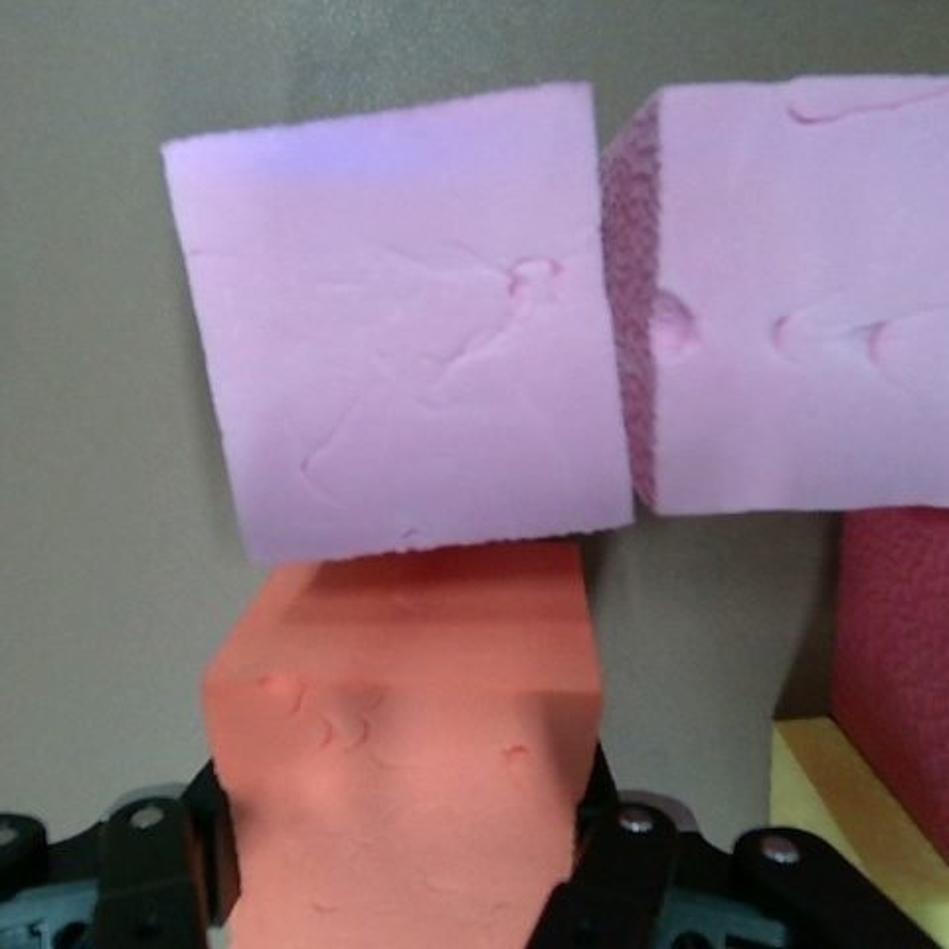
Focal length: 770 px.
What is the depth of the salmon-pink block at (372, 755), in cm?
12.2
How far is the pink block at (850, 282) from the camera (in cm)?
10.4
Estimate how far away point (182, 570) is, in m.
0.183
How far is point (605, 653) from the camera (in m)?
0.184
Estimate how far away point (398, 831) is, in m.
0.124
